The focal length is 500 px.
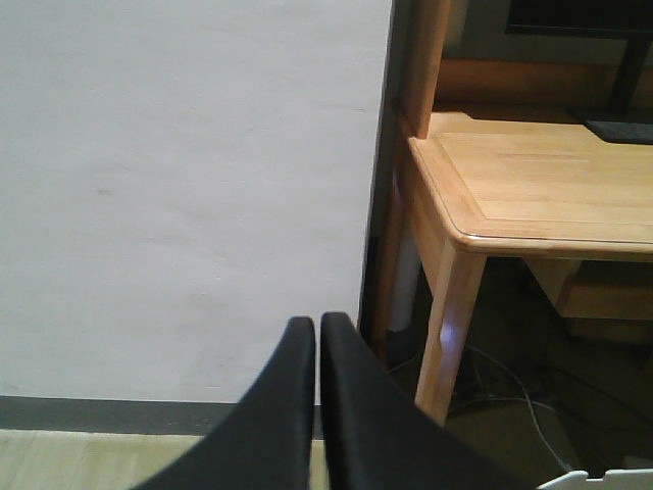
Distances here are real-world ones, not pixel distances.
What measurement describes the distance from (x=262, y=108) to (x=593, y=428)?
1.115 meters

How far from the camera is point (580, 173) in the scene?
71.5cm

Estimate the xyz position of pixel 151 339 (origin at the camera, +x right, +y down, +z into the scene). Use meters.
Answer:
(-0.328, 0.230, 1.015)

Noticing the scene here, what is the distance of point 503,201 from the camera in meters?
0.631

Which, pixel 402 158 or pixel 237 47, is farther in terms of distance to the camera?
pixel 402 158

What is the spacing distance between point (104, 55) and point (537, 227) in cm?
63.3

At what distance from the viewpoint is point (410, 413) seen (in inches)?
3.04

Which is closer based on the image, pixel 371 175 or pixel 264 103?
pixel 264 103

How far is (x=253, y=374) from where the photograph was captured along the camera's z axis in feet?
3.500

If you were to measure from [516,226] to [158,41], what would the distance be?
54.8 centimetres

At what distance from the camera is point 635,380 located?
1.381 metres

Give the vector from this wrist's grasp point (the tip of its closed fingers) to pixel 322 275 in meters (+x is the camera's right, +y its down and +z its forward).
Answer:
(0.013, 0.064, 0.820)

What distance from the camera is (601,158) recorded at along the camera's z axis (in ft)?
2.505

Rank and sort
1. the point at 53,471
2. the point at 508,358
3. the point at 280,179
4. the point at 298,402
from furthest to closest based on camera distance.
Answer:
the point at 508,358 → the point at 53,471 → the point at 280,179 → the point at 298,402

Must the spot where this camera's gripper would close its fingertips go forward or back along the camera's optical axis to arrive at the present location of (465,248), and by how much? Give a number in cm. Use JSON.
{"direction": "forward", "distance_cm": 44.7}

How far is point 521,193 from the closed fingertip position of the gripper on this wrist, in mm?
599

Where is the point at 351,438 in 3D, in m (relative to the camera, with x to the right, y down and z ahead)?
(0.005, 0.030, 0.071)

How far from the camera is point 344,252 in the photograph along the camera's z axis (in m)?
0.915

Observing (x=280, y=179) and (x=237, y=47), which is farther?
(x=280, y=179)

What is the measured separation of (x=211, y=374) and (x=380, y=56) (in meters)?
0.718

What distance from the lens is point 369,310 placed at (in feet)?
4.166

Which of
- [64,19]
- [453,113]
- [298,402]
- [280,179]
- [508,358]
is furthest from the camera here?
[508,358]

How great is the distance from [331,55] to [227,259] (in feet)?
1.326

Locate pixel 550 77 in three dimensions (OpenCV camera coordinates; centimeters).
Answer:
(45.0, -28.3, 97.7)

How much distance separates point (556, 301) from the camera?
63.4 cm

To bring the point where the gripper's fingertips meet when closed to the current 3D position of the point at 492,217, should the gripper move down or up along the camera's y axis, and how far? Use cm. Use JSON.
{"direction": "up", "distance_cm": 3.8}

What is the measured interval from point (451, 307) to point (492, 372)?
2.857 ft
